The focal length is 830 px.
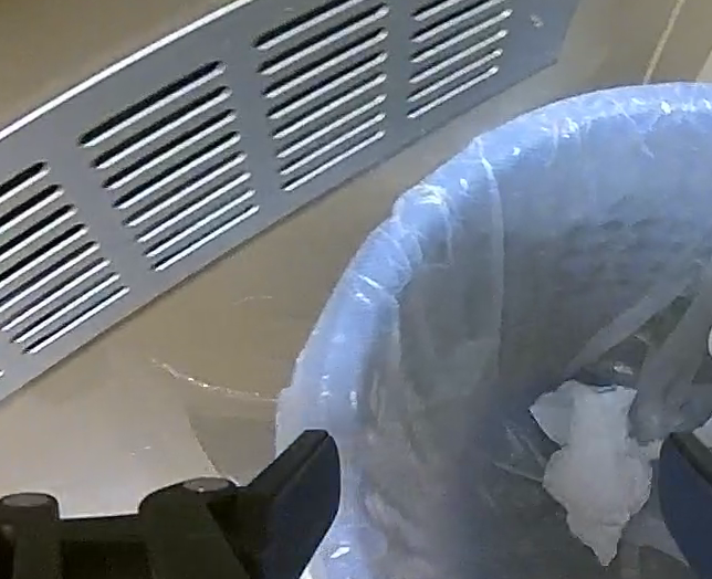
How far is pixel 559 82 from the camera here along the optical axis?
0.803 feet

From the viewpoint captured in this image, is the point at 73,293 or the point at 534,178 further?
the point at 534,178

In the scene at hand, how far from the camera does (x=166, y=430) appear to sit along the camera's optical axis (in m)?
0.279

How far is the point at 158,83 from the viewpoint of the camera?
0.145 meters

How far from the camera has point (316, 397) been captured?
0.218 m

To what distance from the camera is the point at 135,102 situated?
145mm

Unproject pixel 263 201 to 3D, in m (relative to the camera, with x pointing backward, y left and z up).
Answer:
(-0.199, 0.023, 0.021)

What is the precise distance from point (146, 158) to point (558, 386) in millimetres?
259

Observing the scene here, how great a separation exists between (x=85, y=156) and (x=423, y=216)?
0.371 ft

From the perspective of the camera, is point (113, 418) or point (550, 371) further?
point (550, 371)

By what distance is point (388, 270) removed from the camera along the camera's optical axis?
232mm

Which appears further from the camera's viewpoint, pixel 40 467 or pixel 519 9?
pixel 40 467

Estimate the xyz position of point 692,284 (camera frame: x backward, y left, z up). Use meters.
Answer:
(-0.315, -0.136, 0.001)

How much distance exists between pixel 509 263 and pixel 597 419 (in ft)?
0.386

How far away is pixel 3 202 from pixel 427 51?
0.336 ft

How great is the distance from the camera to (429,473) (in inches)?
11.37

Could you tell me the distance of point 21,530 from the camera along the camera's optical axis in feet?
0.304
